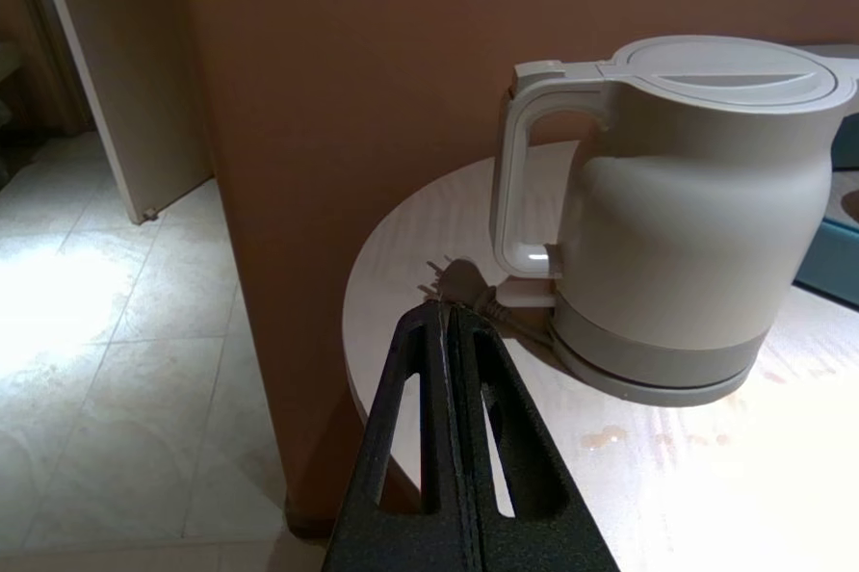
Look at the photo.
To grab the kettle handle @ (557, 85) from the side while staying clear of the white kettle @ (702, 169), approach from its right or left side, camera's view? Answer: left
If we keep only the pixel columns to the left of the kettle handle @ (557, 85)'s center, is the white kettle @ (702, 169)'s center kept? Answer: no
